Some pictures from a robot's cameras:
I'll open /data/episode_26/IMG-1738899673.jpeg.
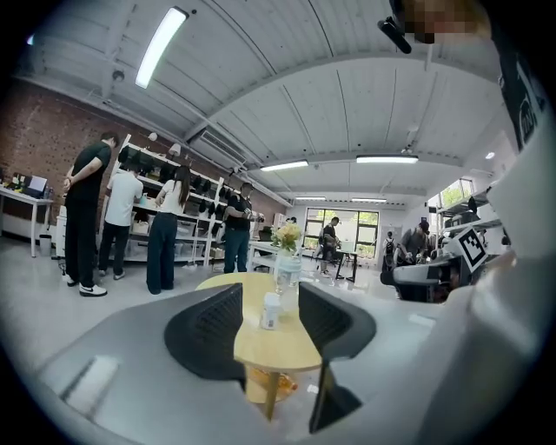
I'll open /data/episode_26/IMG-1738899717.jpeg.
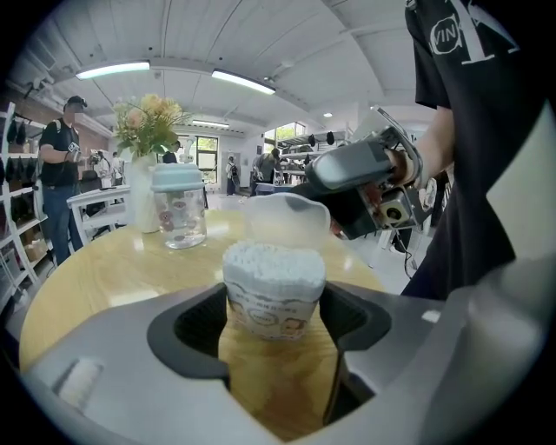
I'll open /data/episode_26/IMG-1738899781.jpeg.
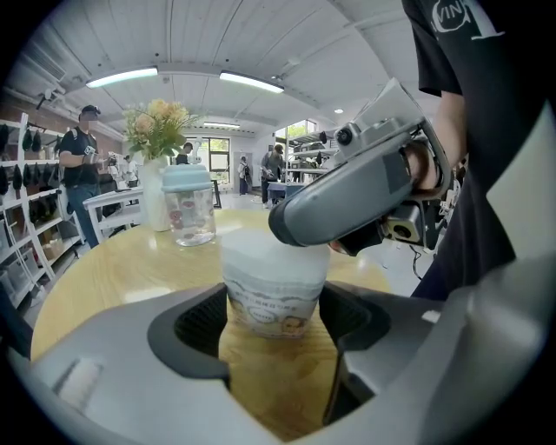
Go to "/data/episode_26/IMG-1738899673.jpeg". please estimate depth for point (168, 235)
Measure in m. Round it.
The camera sees point (168, 235) at a depth of 1.3 meters.
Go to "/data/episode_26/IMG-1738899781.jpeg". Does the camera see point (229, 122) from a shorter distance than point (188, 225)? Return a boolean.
false
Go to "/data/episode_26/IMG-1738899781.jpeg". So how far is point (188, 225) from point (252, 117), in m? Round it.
Point (188, 225) and point (252, 117) are 5.1 meters apart.
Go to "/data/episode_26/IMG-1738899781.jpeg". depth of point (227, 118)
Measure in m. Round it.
The range from the camera to point (227, 118) is 3.6 meters.
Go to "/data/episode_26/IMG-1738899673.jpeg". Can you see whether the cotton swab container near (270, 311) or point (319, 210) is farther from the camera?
Between the cotton swab container near (270, 311) and point (319, 210), the more distant from the lens is point (319, 210).
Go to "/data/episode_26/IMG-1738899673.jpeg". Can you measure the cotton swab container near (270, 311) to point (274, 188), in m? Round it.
The Euclidean distance from the cotton swab container near (270, 311) to point (274, 188) measures 5.4 meters.
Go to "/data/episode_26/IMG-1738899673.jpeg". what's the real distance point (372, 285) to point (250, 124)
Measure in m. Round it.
A straight line from point (372, 285) to point (250, 124) would be 4.6 meters long.
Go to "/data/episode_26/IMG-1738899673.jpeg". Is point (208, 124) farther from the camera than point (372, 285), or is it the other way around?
Between point (372, 285) and point (208, 124), the one that lies farther from the camera is point (372, 285).
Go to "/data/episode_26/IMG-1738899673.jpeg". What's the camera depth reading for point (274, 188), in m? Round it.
Looking through the camera, point (274, 188) is about 5.4 meters away.
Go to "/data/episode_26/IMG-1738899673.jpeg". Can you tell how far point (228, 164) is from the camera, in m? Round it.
Along the camera's viewing axis, point (228, 164) is 3.3 meters out.
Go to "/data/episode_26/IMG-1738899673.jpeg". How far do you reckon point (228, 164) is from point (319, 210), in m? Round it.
The Euclidean distance from point (228, 164) to point (319, 210) measures 3.9 meters.
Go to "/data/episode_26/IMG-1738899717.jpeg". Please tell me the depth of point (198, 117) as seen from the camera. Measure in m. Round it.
Relative to the camera, point (198, 117) sits at a depth of 3.3 meters.
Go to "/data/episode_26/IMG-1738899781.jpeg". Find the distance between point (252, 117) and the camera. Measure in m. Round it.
From the lens, point (252, 117) is about 3.8 meters away.
